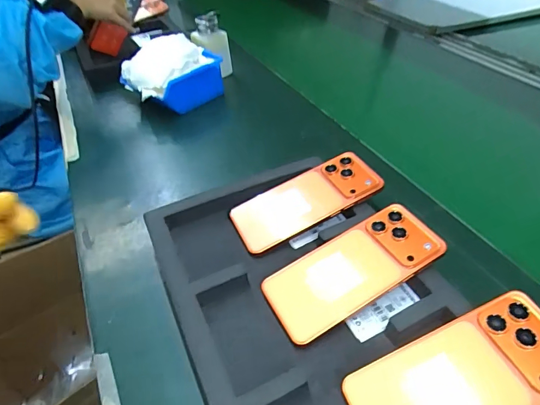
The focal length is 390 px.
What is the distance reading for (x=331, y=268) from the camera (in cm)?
36.2

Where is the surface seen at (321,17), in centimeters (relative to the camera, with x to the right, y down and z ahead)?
(19.1, -68.2, 143.7)

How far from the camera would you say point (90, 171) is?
0.579 metres

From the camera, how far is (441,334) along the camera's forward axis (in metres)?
0.295

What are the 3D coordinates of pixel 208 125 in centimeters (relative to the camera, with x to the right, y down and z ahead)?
(-10.2, -12.9, 67.2)

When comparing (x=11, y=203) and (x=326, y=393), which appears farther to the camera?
(x=11, y=203)

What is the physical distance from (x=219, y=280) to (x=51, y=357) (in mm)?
771

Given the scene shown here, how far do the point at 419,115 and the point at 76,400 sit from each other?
40.54 inches

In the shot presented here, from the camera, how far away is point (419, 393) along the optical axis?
0.894 ft

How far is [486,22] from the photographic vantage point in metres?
1.033

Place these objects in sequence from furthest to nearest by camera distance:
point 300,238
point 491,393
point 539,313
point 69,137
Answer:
point 69,137 > point 300,238 > point 539,313 > point 491,393

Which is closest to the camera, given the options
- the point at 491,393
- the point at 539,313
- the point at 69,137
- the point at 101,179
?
the point at 491,393

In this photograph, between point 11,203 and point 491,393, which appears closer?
point 491,393

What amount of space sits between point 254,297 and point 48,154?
0.710m

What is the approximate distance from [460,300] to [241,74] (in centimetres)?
61.9

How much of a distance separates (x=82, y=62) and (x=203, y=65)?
0.286 m

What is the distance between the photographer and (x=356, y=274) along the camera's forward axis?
0.353 meters

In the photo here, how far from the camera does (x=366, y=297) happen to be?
332 mm

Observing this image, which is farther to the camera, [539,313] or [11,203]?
[11,203]

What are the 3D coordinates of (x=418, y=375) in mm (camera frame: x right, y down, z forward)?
(109, 127, 279)

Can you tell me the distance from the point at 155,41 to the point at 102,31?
0.462 ft

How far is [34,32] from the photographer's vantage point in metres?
0.621

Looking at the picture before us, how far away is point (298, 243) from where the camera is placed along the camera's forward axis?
41.5 centimetres
